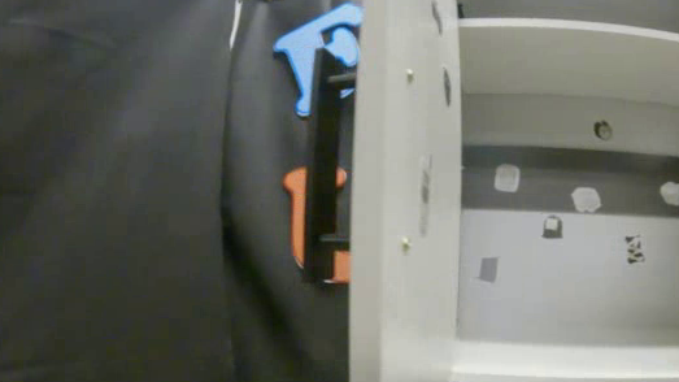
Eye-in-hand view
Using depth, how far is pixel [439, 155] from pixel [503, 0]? 49.0 centimetres
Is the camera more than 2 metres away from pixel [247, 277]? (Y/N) N
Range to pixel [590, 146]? 57.6 centimetres
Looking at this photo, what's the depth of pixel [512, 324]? 58.2 centimetres
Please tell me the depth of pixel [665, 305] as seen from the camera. 48.7 centimetres
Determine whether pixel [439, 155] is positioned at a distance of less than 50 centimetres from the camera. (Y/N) Y
